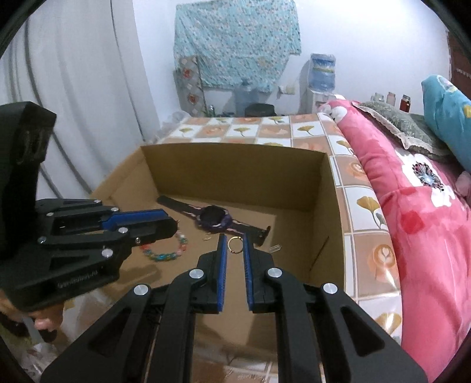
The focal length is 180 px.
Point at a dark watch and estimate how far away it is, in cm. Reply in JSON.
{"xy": [213, 218], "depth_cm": 27.3}
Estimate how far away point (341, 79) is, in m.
1.303
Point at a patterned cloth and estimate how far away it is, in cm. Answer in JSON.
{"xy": [239, 40], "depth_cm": 133.3}
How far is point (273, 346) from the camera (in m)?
0.144
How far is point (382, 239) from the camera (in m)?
0.197
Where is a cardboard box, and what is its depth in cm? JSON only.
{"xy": [280, 188], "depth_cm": 25.8}
